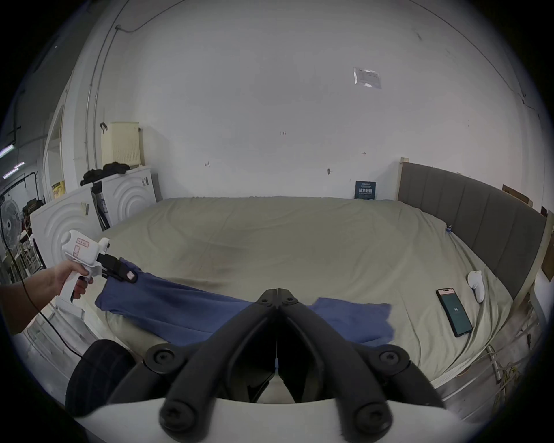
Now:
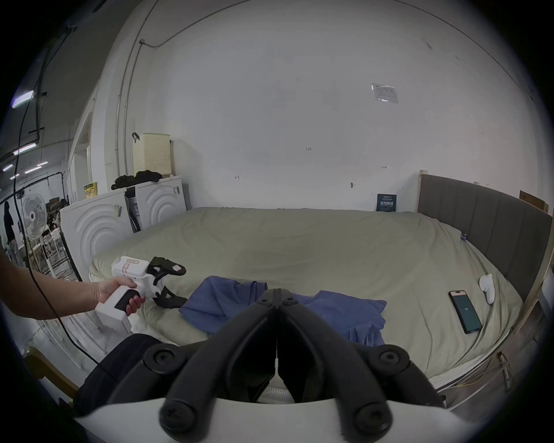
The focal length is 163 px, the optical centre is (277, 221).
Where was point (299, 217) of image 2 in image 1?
[272, 206]
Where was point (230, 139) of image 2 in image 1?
[201, 124]
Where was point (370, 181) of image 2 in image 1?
[348, 167]
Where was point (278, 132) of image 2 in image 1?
[251, 116]
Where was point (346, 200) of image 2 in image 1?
[323, 187]
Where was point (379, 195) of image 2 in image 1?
[357, 182]
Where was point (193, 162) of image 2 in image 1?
[162, 150]
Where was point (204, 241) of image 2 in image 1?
[169, 237]
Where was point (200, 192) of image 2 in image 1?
[170, 182]
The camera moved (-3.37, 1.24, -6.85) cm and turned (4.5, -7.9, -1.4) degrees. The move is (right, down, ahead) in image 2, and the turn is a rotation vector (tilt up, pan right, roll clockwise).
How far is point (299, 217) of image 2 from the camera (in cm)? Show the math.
In image 1: (272, 206)
Lens distortion: small
Corrected for the turn = (272, 206) rotated by (-4.5, 7.9, 1.4) degrees = (295, 219)
Parallax in x = 295 - 299 = -4 px, too small to triangulate
Depth by eye ≈ 102.0 cm
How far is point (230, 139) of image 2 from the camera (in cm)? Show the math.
In image 1: (201, 124)
Lens distortion: too large to triangulate
Depth by eye ≈ 132.6 cm
